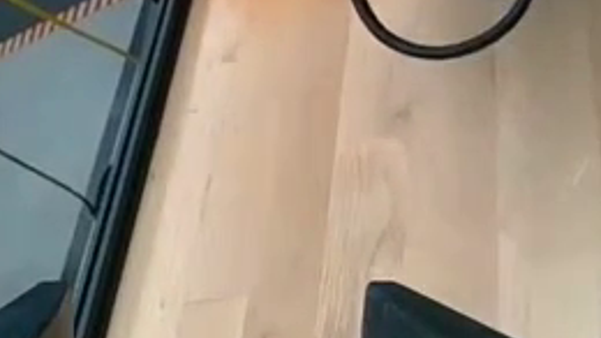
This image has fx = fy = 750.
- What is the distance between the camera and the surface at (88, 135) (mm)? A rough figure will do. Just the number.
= 2220
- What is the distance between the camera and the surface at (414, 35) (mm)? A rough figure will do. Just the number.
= 478
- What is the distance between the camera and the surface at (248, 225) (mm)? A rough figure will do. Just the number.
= 467
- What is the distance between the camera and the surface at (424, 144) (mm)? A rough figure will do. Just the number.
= 431
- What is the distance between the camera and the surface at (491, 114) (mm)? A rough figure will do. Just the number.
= 419
